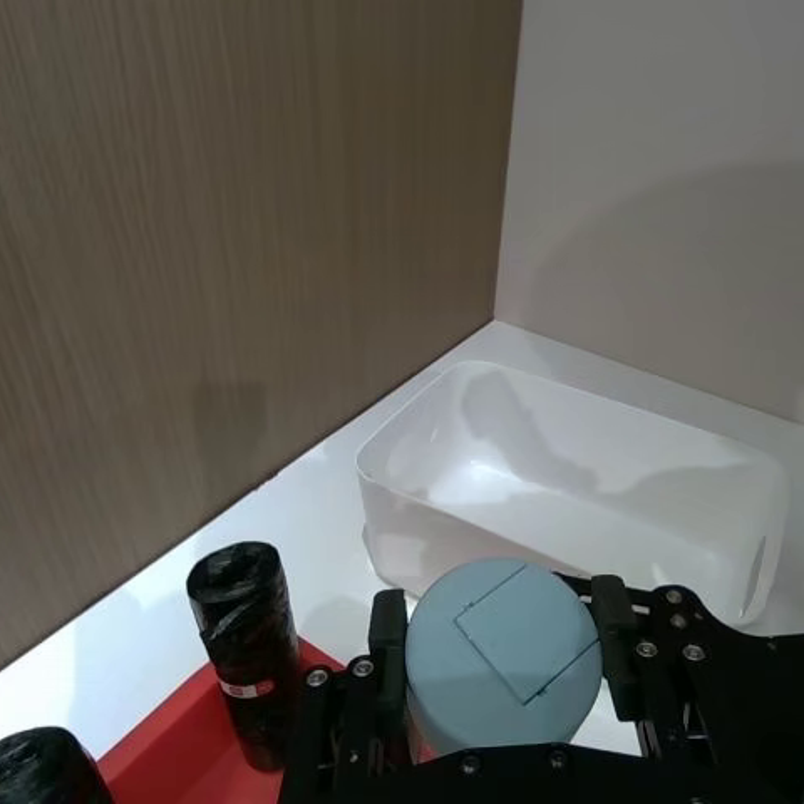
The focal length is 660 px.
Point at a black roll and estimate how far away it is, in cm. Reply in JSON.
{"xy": [238, 590], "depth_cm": 33.0}
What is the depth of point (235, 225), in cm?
50.3
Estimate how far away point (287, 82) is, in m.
0.498
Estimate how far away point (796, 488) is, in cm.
68.2
